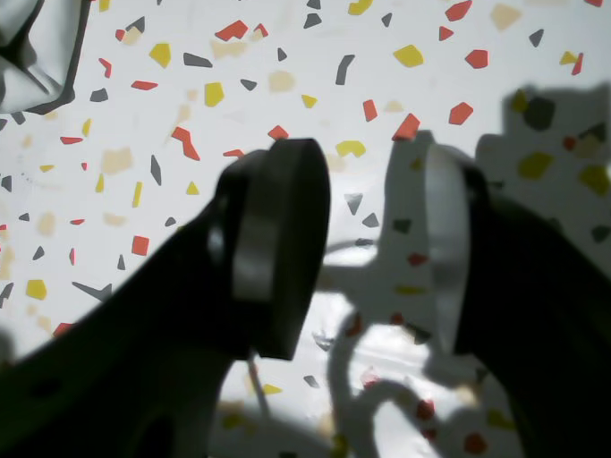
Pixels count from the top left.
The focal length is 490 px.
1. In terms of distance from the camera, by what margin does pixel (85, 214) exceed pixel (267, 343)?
18.8 centimetres
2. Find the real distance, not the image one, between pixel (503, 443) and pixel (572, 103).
14.5 centimetres
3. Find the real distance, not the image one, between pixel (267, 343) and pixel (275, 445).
16.6 centimetres
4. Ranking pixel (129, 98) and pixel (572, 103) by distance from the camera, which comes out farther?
pixel (129, 98)
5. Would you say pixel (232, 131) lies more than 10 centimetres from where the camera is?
yep
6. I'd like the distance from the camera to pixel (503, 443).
20.2 centimetres
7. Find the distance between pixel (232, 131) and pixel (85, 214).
9.6 centimetres
